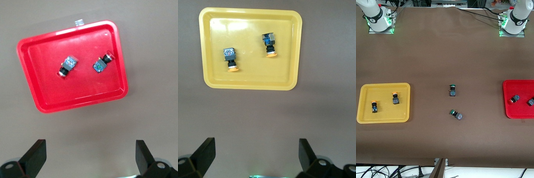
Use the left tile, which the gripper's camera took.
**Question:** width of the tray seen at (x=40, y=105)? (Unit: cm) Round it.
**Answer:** 33

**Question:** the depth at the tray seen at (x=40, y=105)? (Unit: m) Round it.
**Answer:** 0.54

